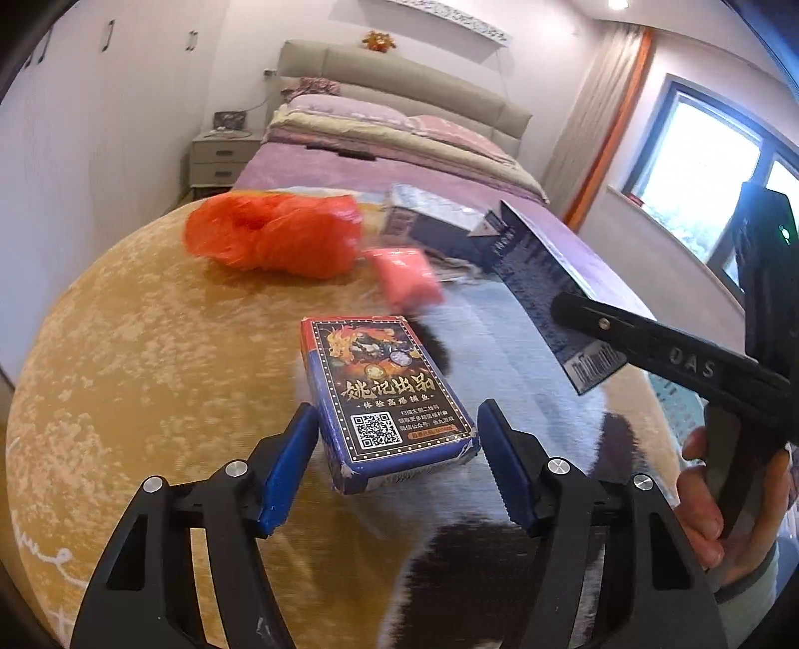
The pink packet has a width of 4.0 cm.
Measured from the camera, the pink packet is 21.3 cm away.
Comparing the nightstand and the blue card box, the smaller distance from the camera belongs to the blue card box.
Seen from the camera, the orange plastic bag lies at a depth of 17.1 cm.
